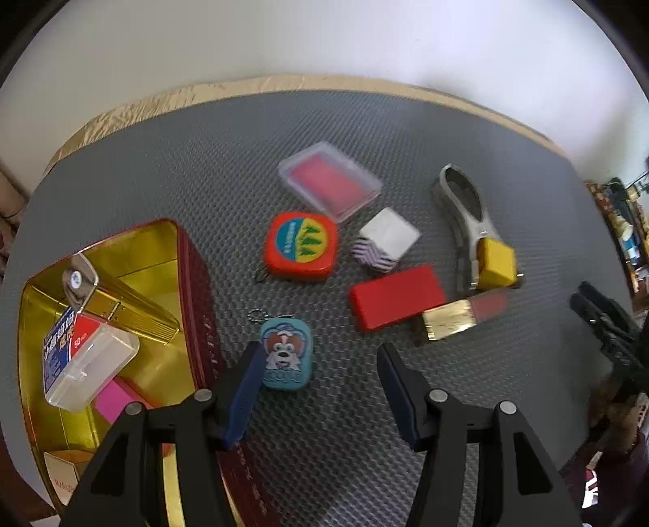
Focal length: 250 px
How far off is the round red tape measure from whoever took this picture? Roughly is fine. roughly 16 cm
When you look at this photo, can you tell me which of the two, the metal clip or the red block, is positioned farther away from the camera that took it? the metal clip
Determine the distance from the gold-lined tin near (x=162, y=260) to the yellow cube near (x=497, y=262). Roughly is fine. roughly 24 cm
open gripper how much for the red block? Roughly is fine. roughly 3 cm
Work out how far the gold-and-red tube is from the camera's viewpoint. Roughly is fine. roughly 15 cm
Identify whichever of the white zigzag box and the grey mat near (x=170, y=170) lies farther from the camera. the grey mat
